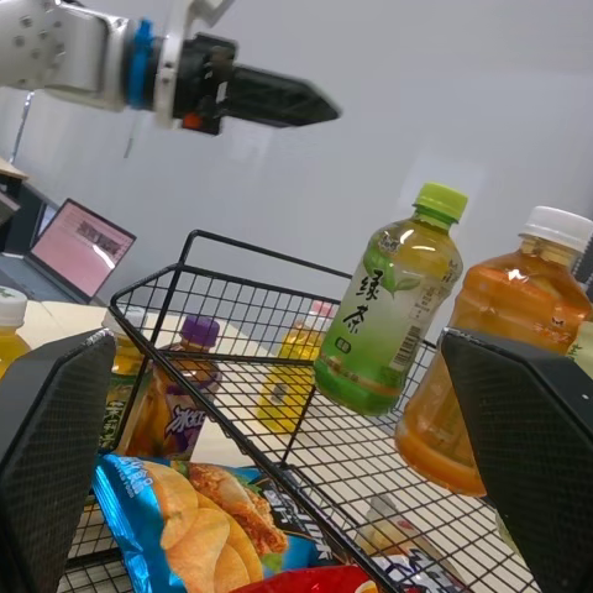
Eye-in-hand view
the green-capped bottle located at 408,272 vs the white cap located at 561,227 farther: The green-capped bottle
the green-capped bottle located at 408,272 size along longest axis: 14.6 centimetres
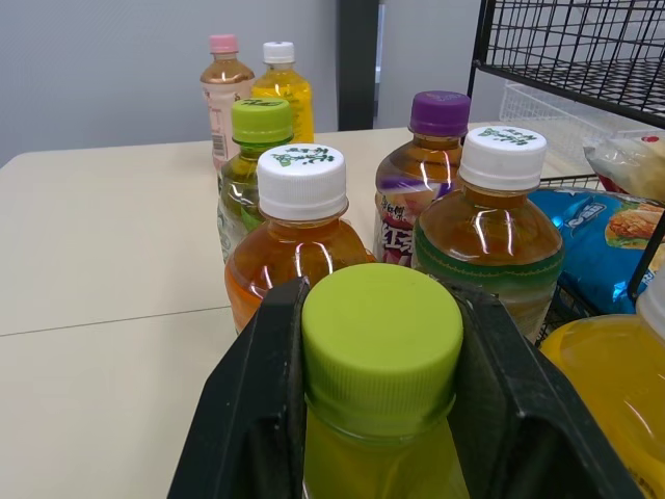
the white cap located at 301,176 vs the green-capped bottle located at 262,122 farther: The green-capped bottle
